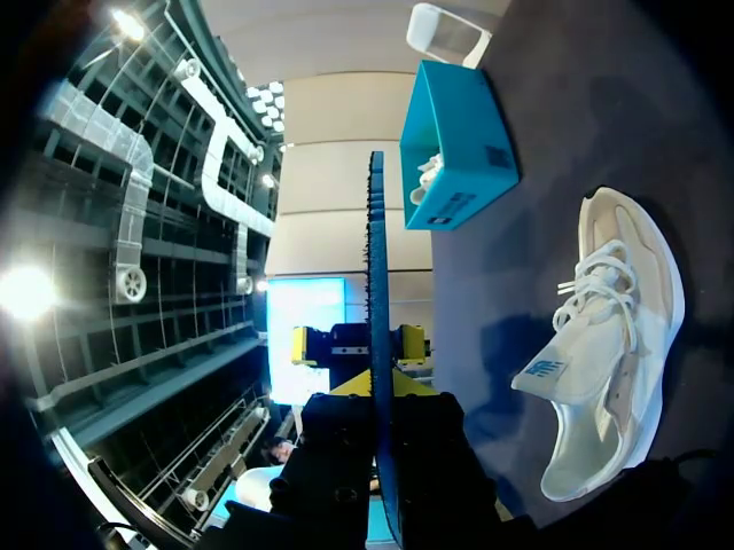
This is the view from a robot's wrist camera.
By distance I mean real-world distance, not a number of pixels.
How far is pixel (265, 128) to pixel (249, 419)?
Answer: around 26.4 ft
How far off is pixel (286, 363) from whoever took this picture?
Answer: around 5.7 ft
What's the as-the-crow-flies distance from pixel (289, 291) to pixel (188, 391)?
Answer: around 15.0 ft
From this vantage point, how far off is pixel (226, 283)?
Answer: around 18.1 ft
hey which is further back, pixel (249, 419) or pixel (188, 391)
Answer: pixel (249, 419)
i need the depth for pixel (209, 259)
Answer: around 15.5 ft
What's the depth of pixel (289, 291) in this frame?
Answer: around 5.9 ft
